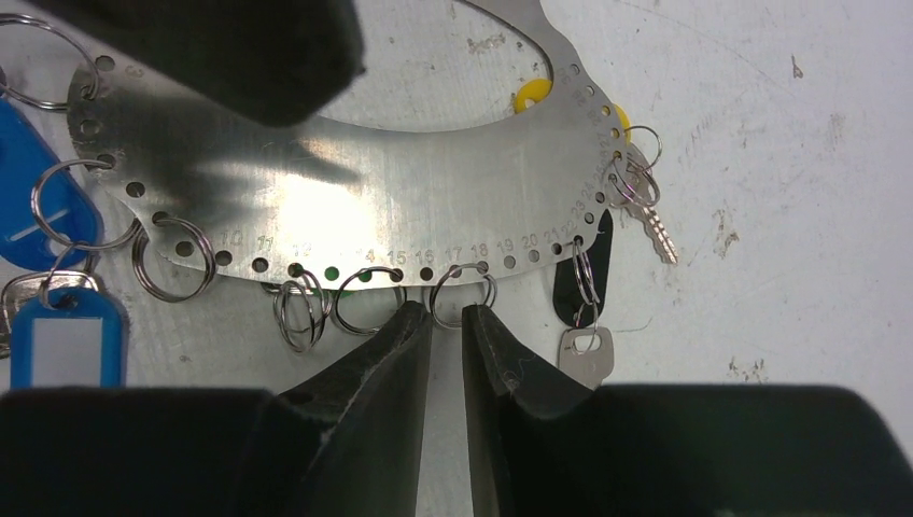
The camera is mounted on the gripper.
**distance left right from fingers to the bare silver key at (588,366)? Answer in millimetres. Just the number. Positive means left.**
-54

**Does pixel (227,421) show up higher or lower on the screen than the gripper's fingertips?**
lower

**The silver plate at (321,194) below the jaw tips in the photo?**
no

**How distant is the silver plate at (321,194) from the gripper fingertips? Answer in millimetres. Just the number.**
53

